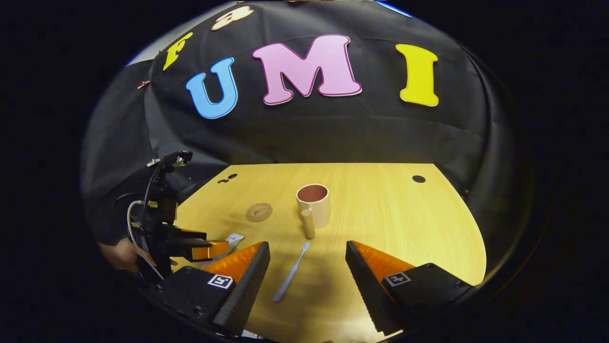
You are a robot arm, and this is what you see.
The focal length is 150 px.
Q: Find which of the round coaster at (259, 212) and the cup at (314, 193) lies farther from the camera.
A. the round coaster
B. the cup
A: A.
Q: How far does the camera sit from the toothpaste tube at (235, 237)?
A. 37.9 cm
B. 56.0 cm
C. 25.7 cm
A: A.
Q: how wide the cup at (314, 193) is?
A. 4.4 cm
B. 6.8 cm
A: B.
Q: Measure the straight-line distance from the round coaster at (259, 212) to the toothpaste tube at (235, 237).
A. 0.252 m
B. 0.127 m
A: B.
